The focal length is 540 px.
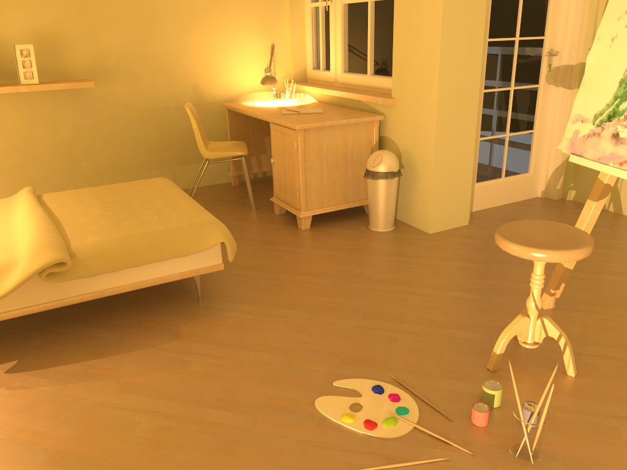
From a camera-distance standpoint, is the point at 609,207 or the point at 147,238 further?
the point at 609,207

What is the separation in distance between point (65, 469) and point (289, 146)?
2428 mm

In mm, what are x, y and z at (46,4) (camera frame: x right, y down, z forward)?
(-1904, -1642, 3868)

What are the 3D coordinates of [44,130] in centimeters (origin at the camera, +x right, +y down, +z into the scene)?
(-203, -79, 410)

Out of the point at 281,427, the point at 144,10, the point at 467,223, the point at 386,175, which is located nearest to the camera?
the point at 281,427

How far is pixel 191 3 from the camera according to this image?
4.34 m

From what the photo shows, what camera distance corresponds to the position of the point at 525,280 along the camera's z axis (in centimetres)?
291

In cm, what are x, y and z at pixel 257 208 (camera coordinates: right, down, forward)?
(-43, -20, 419)

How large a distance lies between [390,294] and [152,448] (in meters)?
1.42

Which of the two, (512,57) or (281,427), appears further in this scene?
(512,57)

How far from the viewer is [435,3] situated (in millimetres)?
3150

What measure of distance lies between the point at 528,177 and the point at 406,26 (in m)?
1.58

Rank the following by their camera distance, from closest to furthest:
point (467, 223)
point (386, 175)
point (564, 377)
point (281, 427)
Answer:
point (281, 427)
point (564, 377)
point (386, 175)
point (467, 223)

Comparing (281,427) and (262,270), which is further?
(262,270)

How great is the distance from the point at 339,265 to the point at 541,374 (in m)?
1.32

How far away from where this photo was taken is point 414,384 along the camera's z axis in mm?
2091

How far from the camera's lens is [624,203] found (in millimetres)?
3844

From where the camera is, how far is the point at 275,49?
4786 millimetres

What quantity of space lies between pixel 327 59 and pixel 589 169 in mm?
2246

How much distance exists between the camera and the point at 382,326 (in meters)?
2.50

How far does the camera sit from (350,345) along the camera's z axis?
2.36 metres

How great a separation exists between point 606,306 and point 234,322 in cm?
179

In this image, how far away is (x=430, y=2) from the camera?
10.5 feet
